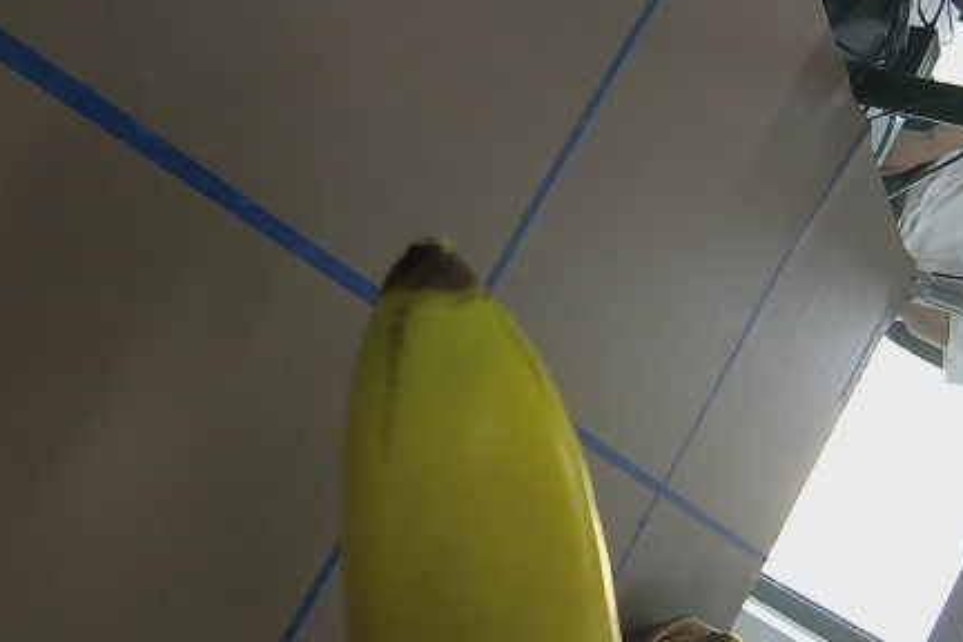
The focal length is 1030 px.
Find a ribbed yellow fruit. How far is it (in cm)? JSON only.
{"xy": [482, 634], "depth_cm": 15.1}
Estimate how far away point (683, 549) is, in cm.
101.9
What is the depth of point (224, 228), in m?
0.47
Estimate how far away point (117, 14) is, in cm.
39.3
